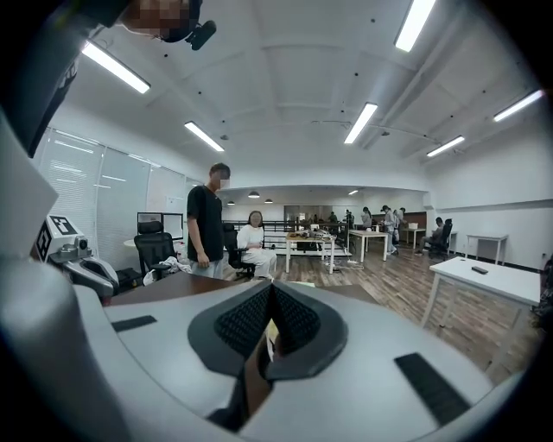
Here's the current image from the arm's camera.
i need the depth for the point at 212,285 Answer: 0.68 meters
From the camera, how far is the point at 347,289? Answer: 0.62 meters
What distance separates the point at 372,185 from the camera? Answer: 3.47 meters
